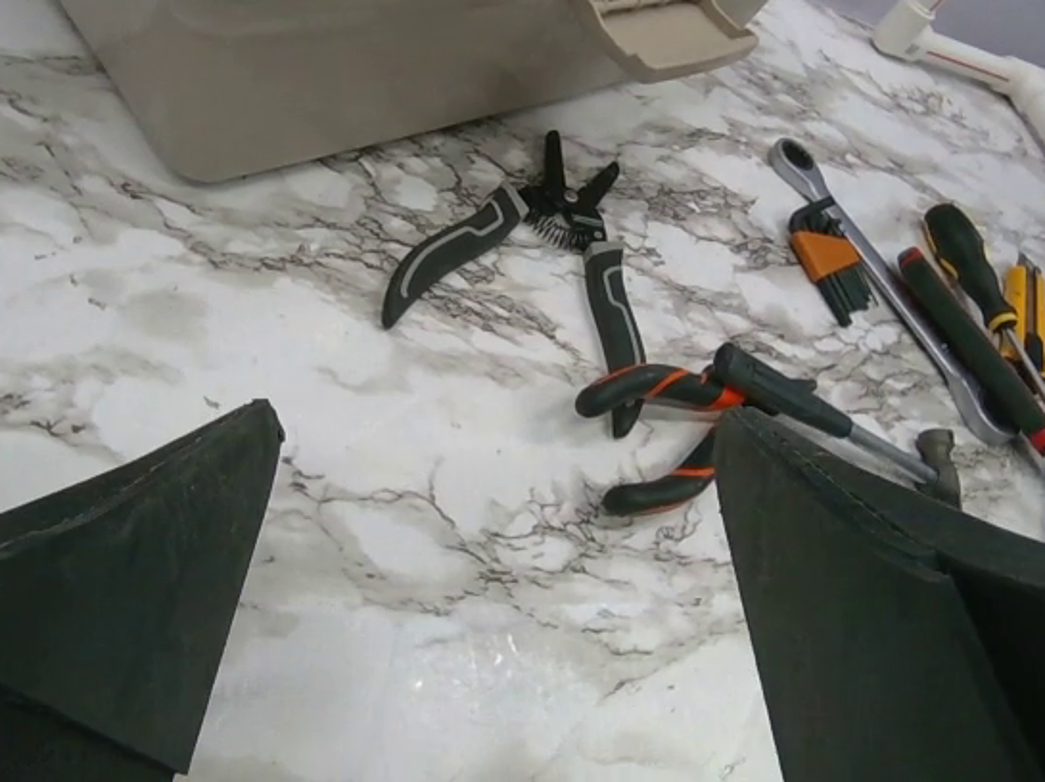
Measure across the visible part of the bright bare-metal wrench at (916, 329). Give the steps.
Real size ≈ 22.9 cm
Opposite edges: (777, 142), (1002, 443)
Size in pixels = sqrt((1002 - 777)^2 + (443 - 142)^2) = 376 px
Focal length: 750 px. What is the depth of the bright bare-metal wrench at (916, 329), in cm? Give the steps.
Distance from the camera = focal length * real size / size in pixels = 750 * 22.9 / 376 = 45.7 cm
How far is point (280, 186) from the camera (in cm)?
32.1
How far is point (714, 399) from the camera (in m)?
0.34
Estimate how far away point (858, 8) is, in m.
0.70
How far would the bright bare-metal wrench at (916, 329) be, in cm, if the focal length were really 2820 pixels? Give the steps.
Distance from the camera = focal length * real size / size in pixels = 2820 * 22.9 / 376 = 171.7 cm
